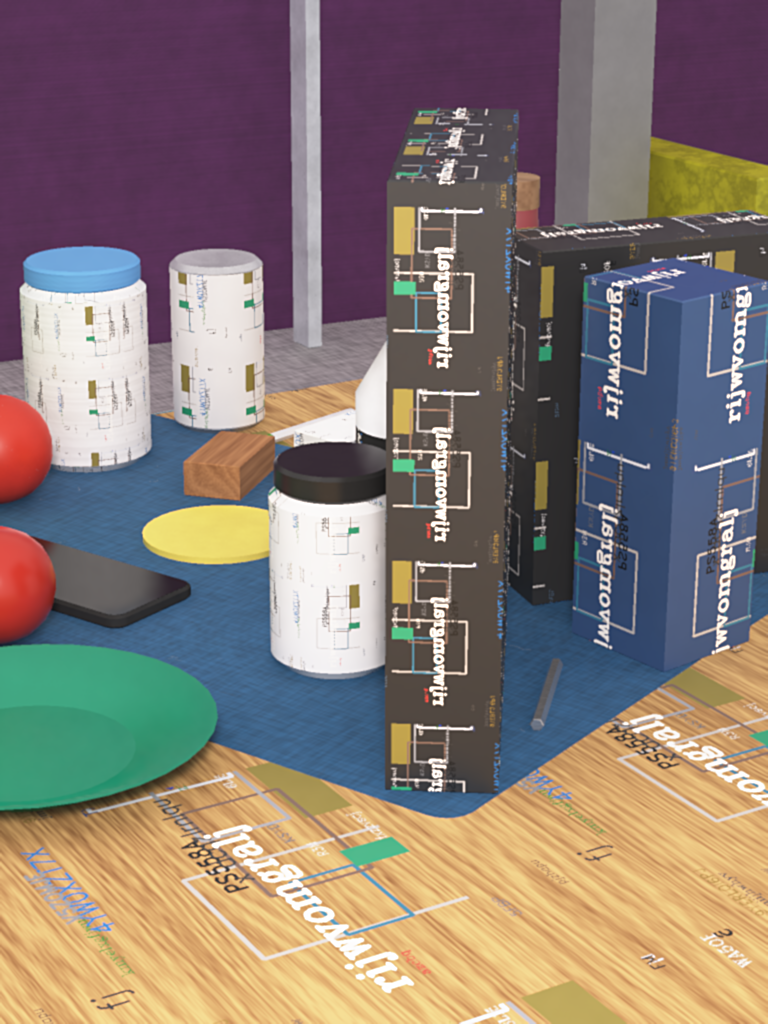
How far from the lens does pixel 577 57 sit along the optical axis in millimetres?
4063

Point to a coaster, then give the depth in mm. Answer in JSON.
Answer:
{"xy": [210, 534], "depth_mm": 1371}

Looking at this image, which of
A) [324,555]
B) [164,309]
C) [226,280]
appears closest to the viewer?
[324,555]

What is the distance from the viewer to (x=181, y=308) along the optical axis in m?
1.554

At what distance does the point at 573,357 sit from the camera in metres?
1.229

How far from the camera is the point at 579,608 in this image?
4.017ft

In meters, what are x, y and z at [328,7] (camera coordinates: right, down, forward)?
(-0.112, -1.016, 4.418)

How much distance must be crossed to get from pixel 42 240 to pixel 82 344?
291.9 centimetres

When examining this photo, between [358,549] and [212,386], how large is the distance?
446mm

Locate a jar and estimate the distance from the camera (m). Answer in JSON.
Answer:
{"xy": [88, 355], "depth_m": 1.463}

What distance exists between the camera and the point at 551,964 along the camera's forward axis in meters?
0.905

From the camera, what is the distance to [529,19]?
462.1cm

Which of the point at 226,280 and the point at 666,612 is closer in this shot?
the point at 666,612

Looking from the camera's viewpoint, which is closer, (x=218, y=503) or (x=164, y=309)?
(x=218, y=503)

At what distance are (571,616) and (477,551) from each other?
26.2cm

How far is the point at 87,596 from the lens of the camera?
1262mm

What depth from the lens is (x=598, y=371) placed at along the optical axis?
1172 millimetres

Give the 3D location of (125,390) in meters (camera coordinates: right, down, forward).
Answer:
(-0.175, -0.082, 1.484)

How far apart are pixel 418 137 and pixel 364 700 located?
0.971 feet
